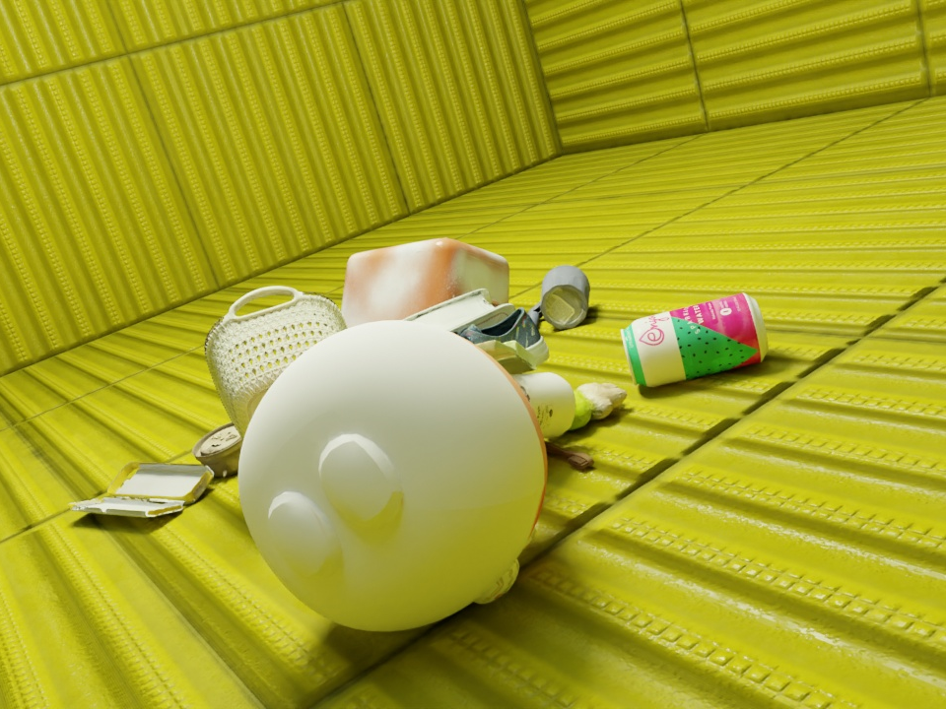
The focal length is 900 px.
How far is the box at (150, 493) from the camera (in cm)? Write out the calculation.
Edges: (71, 508), (213, 473)
Physical size ~ 20.8 cm
Size in pixels = sqrt((213 - 71)**2 + (508 - 473)**2) = 146 px
Distance from the camera = focal length * physical size / size in pixels = 900 * 20.8 / 146 = 128.2 cm
